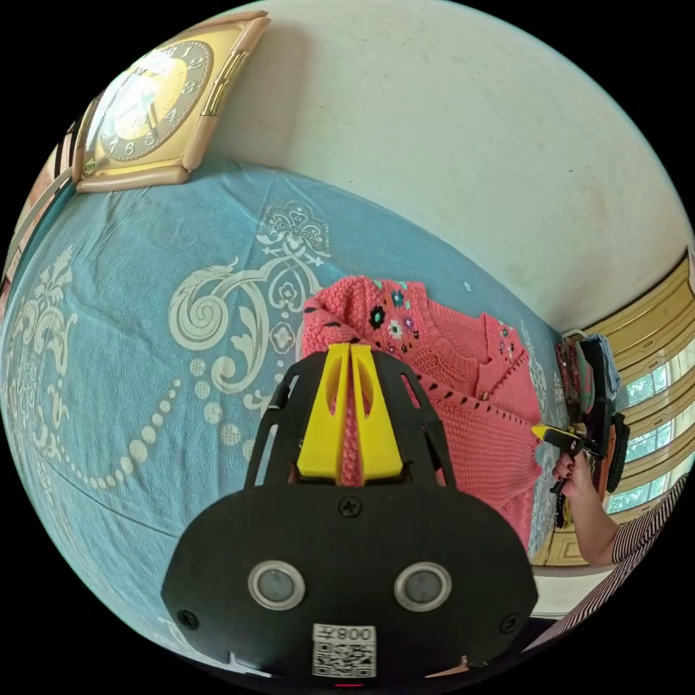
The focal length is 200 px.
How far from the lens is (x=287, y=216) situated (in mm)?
283

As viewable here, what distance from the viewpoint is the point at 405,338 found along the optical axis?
277mm

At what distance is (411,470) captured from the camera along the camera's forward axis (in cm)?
6.1

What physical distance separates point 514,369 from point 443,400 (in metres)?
0.330

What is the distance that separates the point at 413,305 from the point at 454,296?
18.2cm

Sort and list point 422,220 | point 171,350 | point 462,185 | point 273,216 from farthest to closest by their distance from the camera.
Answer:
1. point 422,220
2. point 462,185
3. point 273,216
4. point 171,350

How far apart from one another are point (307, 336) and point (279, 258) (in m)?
0.134

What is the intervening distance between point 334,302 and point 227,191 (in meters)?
0.297

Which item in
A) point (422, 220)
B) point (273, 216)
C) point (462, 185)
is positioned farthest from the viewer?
point (422, 220)

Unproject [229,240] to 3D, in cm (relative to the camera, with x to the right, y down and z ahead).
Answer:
(-16.5, -15.5, 22.6)

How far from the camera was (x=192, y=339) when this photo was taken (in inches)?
7.02

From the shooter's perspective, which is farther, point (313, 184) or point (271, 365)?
point (313, 184)

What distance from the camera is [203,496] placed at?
0.443ft

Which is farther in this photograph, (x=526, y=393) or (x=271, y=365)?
(x=526, y=393)

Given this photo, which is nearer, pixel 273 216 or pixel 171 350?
pixel 171 350

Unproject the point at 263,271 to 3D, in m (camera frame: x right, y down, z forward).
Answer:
(-0.110, -0.105, 0.237)

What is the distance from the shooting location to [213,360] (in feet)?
0.601

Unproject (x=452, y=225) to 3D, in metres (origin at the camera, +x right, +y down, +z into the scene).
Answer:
(0.294, -0.362, 0.466)

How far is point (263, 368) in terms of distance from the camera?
8.04 inches

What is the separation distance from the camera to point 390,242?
1.218 ft

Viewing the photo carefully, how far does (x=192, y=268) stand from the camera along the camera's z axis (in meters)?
0.195

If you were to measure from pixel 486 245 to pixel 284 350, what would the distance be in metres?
0.682

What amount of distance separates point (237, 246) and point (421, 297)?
29.1cm
